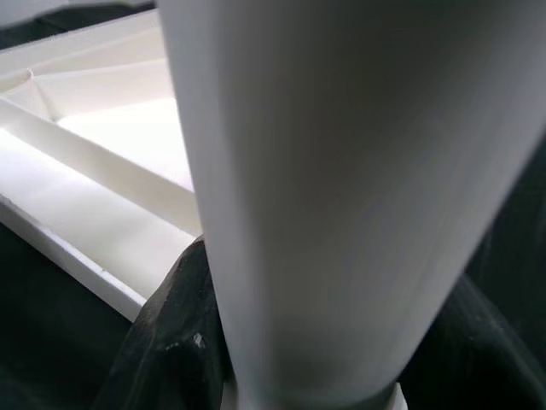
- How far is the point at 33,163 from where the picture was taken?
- 22.5 centimeters
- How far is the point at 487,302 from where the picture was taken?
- 6.1 centimeters
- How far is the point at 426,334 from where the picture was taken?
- 6.1 centimeters
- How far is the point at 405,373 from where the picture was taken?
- 6.3 centimeters
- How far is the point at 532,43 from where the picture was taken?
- 4.4 centimeters
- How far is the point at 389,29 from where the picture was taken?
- 4.0 centimeters
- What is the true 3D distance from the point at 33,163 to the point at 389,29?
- 25.1 centimeters
